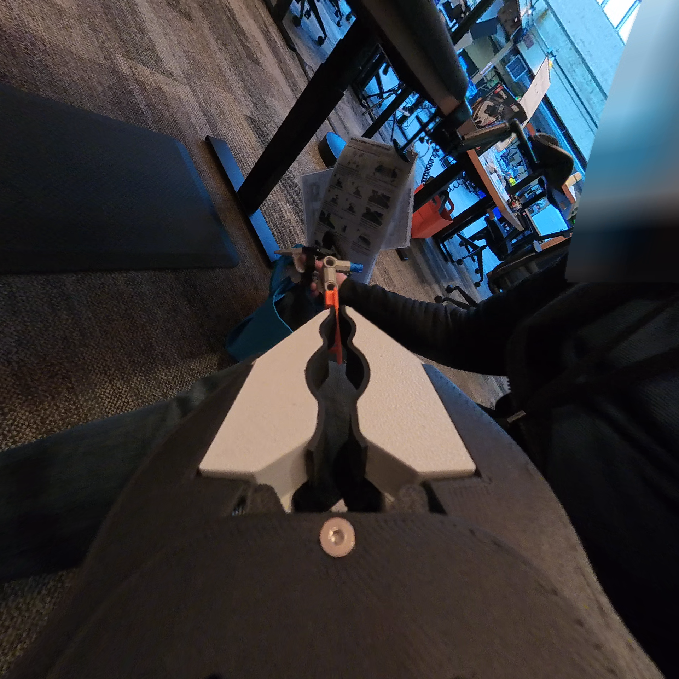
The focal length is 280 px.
Nearer to camera: the spot at (9, 375), or the spot at (300, 52)?
spot at (9, 375)
From the camera's viewpoint, is the bag near (257, 330) closer in than the spot at (103, 35)? True or false?
True
The spot at (669, 421) is it farther from camera than the spot at (239, 408)? True or false?
True
Looking from the camera, how much further away is the spot at (344, 27) than the spot at (7, 425), in centimeters? Number only.
296.6
